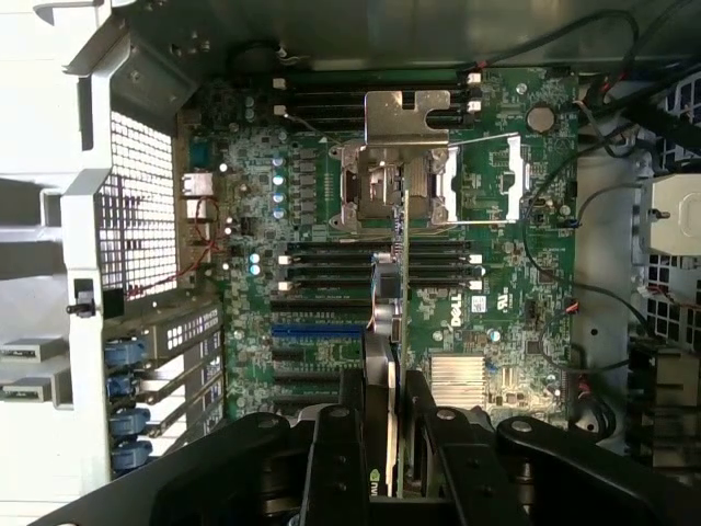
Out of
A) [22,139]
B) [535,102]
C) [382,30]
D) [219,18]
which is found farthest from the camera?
[22,139]

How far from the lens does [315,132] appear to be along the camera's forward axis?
0.342 m

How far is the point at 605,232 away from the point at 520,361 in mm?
124

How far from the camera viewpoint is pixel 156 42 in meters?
0.237

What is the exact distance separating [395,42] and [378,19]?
3.5 cm

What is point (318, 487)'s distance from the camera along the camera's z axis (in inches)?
3.04

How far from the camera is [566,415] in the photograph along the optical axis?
0.346 metres

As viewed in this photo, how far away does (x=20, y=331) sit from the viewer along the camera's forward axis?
0.386 meters

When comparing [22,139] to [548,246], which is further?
[22,139]

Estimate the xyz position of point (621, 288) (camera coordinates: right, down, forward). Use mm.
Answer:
(222, 17, 349)

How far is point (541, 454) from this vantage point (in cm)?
9.4

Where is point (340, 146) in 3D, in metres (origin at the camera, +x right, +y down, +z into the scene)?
(-0.008, -0.096, 0.341)

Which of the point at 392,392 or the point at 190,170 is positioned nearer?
the point at 392,392

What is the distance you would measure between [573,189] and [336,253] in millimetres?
188

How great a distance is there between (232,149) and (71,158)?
156mm

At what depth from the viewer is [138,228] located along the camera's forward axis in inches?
10.29

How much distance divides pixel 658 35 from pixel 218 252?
344 millimetres

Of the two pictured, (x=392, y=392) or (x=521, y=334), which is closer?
(x=392, y=392)

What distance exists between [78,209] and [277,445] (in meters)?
0.170

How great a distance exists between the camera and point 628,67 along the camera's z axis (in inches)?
12.38

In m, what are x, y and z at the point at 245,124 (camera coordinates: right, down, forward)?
(-0.084, -0.116, 0.346)

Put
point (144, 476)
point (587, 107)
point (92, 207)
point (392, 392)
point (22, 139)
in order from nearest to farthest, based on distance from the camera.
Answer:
point (144, 476)
point (392, 392)
point (92, 207)
point (587, 107)
point (22, 139)

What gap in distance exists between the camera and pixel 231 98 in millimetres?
345
